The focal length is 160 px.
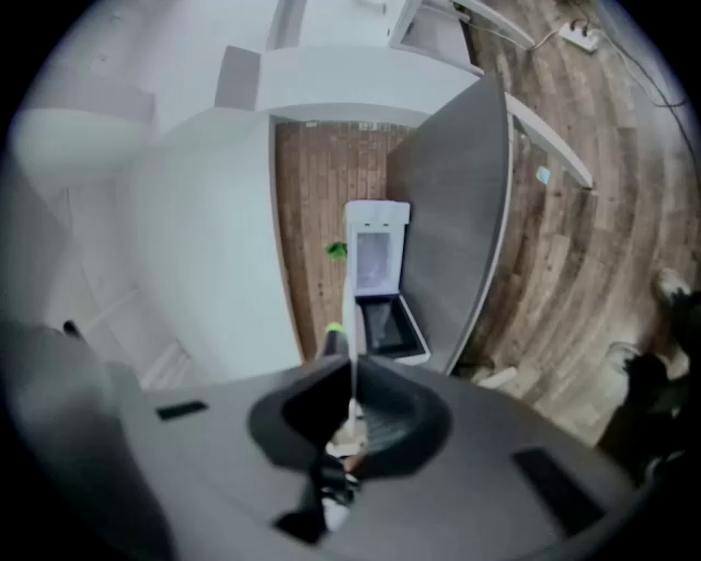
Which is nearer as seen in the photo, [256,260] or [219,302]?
[256,260]

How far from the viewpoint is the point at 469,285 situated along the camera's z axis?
1.107 ft

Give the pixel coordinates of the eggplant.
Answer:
(331, 339)

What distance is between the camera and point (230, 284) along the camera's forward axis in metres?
0.974

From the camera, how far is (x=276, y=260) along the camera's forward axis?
0.929 m

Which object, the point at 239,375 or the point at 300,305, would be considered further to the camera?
the point at 239,375

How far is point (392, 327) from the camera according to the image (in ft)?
2.036

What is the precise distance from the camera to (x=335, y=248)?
2.455 feet

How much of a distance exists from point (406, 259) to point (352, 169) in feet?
2.068

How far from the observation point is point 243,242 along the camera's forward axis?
0.872 metres

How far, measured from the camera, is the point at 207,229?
0.815 meters

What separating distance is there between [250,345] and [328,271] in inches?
37.10

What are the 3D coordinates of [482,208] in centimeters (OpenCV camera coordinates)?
(26.6, -14.1, 27.4)

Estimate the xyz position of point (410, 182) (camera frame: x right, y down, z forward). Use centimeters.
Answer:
(23.0, -38.5, 59.7)

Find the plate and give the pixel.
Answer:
(352, 378)

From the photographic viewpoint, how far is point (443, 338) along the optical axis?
0.443m

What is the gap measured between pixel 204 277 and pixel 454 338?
1.454 meters

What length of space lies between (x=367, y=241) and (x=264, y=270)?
65.1 cm

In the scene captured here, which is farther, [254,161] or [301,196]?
[301,196]
